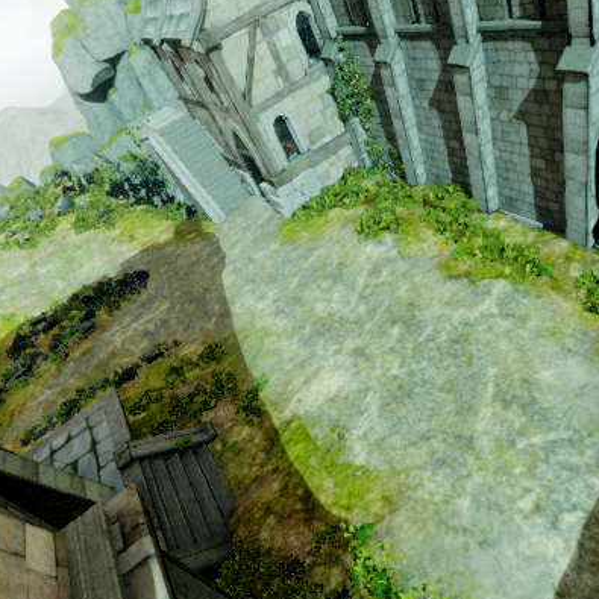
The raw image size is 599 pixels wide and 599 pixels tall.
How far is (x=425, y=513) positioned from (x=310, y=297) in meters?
8.85

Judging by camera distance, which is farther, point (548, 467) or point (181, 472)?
point (181, 472)

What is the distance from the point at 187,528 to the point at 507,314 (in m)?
9.24

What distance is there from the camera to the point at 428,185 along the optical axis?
60.1 ft

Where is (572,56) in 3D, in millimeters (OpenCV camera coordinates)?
(6090, -5392, 10195)

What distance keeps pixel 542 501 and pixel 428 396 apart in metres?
3.42

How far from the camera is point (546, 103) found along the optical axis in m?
12.0

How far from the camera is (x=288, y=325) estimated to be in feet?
53.2

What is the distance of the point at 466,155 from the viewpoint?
15.1 m

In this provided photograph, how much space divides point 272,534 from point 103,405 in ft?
24.0

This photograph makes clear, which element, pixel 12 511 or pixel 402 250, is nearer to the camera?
pixel 12 511

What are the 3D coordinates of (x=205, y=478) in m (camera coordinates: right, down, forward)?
(-2.33, 4.60, 12.76)

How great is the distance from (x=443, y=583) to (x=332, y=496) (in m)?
2.91

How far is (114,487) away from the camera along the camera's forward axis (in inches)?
493

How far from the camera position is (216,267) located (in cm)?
2118

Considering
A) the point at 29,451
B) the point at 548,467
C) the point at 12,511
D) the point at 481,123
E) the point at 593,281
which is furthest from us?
the point at 29,451

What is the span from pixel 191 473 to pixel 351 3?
16075 millimetres

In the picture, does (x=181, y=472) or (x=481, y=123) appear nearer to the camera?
(x=181, y=472)

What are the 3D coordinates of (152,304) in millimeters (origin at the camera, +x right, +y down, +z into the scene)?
(-5969, 224, 21137)

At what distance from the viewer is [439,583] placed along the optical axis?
849cm

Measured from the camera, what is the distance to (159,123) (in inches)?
1086

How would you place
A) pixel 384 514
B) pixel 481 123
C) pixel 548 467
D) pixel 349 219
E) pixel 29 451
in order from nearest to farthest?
1. pixel 548 467
2. pixel 384 514
3. pixel 481 123
4. pixel 29 451
5. pixel 349 219

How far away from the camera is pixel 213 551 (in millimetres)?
10600
